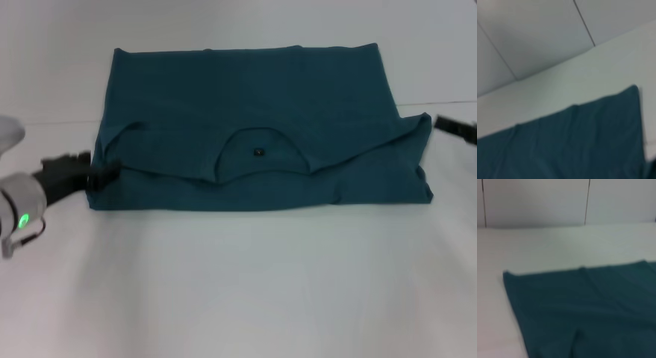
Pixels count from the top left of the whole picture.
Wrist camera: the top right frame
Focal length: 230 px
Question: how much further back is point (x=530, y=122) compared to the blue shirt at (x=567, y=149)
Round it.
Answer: 18 cm

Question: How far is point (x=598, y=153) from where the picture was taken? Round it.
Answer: 39 cm

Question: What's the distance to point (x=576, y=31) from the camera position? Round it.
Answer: 87 cm

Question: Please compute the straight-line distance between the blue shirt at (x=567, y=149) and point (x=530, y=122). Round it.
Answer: 20 cm

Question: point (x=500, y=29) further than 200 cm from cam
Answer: no

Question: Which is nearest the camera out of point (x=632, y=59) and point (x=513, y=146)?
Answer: point (x=513, y=146)

